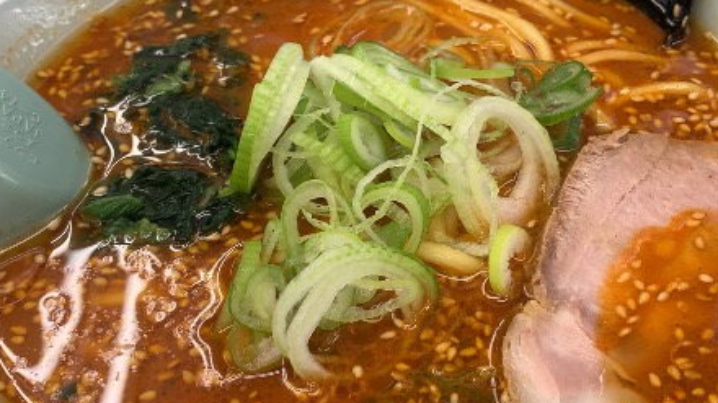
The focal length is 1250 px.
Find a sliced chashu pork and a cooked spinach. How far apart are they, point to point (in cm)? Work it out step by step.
Sliced chashu pork: pixel (601, 252), depth ≈ 23.8 cm
Cooked spinach: pixel (180, 136), depth ≈ 26.0 cm
Gap across the image ≈ 8.8 cm
Depth gap = 26.0 - 23.8 = 2.2 cm
Distance = √(gap across the image² + depth gap²) = √(8.8² + 2.2²) = 9.1 cm
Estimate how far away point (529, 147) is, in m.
0.248
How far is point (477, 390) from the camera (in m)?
0.221
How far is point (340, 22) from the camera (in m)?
0.288
